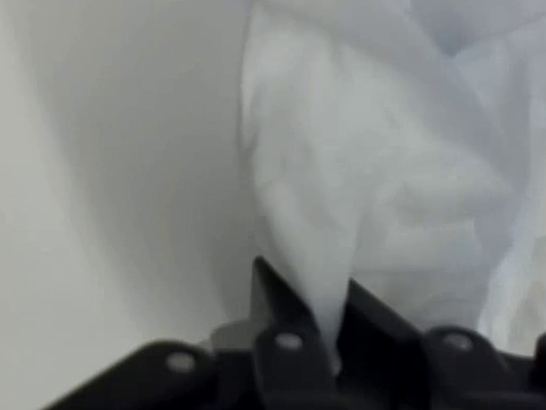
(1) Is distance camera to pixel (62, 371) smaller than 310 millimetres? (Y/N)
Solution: Y
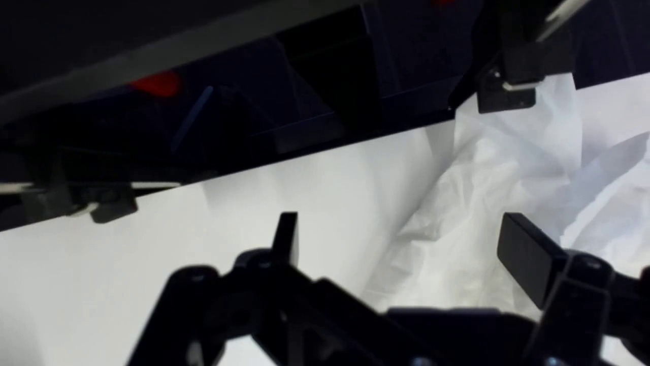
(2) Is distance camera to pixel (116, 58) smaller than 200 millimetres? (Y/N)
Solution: Y
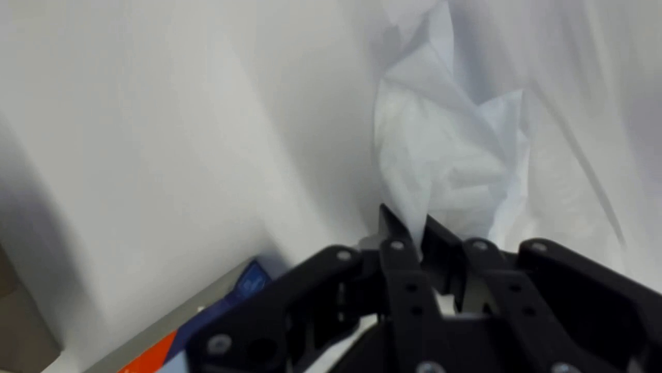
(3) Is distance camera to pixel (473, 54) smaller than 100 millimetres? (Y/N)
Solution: N
